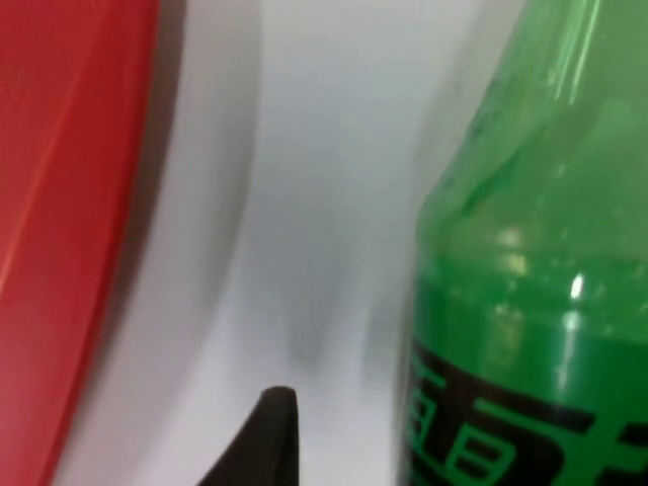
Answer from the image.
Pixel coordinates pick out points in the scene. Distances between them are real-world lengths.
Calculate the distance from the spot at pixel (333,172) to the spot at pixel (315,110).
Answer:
1.4 cm
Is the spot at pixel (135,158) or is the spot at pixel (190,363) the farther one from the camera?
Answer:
The spot at pixel (190,363)
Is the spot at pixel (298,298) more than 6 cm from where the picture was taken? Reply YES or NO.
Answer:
YES
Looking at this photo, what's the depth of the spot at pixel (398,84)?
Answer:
12.8 cm
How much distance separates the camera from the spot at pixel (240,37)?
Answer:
13.3 cm
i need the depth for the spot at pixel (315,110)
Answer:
13.2 cm
